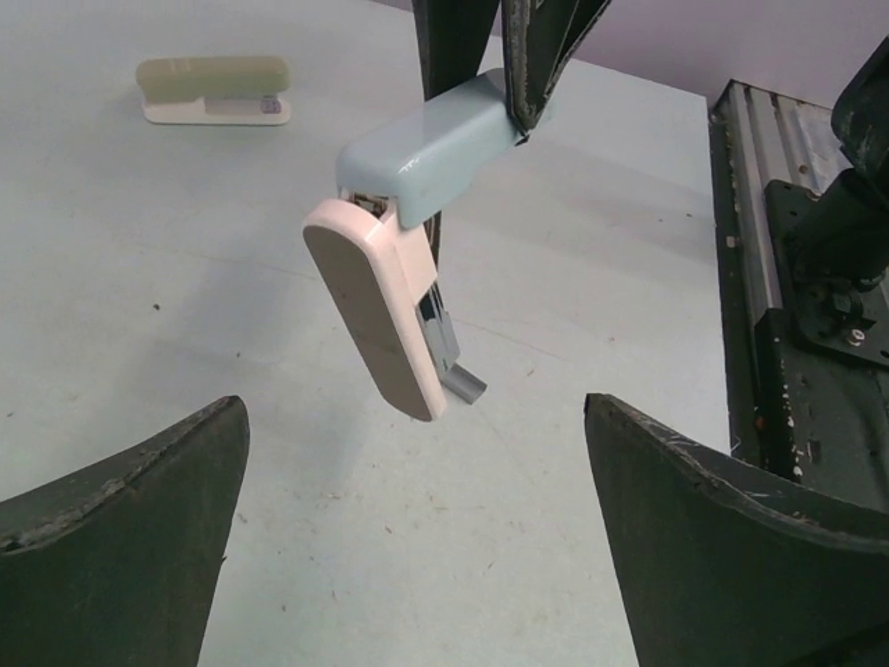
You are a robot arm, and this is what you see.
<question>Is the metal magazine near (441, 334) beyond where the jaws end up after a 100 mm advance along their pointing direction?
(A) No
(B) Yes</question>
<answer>(A)</answer>
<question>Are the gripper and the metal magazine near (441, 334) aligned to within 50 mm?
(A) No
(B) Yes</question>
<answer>(B)</answer>
